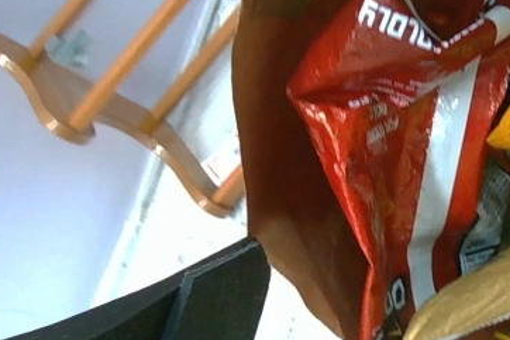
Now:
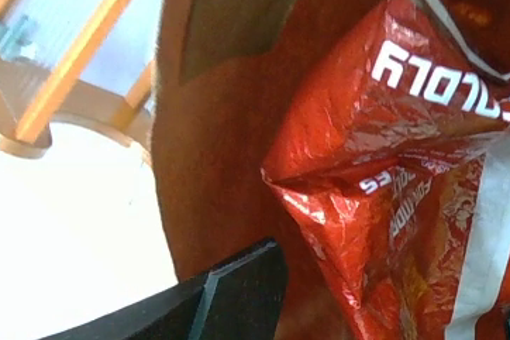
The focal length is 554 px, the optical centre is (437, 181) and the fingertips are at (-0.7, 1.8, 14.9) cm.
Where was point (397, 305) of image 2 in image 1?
[369, 190]
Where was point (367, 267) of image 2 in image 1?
[351, 154]
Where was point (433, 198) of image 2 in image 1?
[399, 134]
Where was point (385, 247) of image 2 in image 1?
[364, 146]
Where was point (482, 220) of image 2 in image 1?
[434, 154]
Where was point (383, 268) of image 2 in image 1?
[362, 163]
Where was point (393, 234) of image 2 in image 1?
[370, 141]
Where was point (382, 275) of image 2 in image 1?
[361, 169]
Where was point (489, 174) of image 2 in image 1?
[439, 119]
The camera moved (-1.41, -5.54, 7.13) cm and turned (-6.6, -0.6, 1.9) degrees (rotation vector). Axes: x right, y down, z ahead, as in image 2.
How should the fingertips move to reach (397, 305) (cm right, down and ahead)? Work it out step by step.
Match in image 1: (369, 190)
Lens distortion: small
With the camera's turn undone = (369, 190) rotated by (6.6, 0.6, -1.9) degrees = (374, 128)
Disparity in y = 128 - 305 = -177 px
Pixels from centre = 128 - 181 = -53 px
Depth = (focal length * move down - pixels from centre * move ahead) / disparity = (554 * (-5.54) - (-53) * 7.13) / (-177) = (-3069.16 - (-377.89)) / (-177) = -2691.27 / (-177) = 15.2 cm
Right of the camera = (x - centre x) * depth / focal length = (397 - 437) * 15.2 / 554 = -1.1 cm
Down from the camera = (y - centre y) * depth / focal length = (305 - 181) * 15.2 / 554 = 3.4 cm
Offset = (right, down, depth) - fingertips = (-1.1, 3.4, 15.2) - (-0.7, 1.8, 14.9) = (-0.4, 1.6, 0.3) cm
Between the fingers? maybe
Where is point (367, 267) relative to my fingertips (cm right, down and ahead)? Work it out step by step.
Match in image 1: (351, 154)
Lens distortion: small
With the camera's turn undone = (351, 154) rotated by (6.6, 0.6, -1.9) degrees = (354, 92)
Disparity in y = 92 - 267 = -175 px
Pixels from centre = 92 - 181 = -89 px
Depth = (focal length * move down - pixels from centre * move ahead) / disparity = (554 * (-5.54) - (-89) * 7.13) / (-175) = (-3069.16 - (-634.57)) / (-175) = -2434.59 / (-175) = 13.9 cm
Right of the camera = (x - centre x) * depth / focal length = (367 - 437) * 13.9 / 554 = -1.8 cm
Down from the camera = (y - centre y) * depth / focal length = (267 - 181) * 13.9 / 554 = 2.2 cm
Offset = (right, down, depth) - fingertips = (-1.8, 2.2, 13.9) - (-0.7, 1.8, 14.9) = (-1.1, 0.4, -1.0) cm
Between the fingers? yes
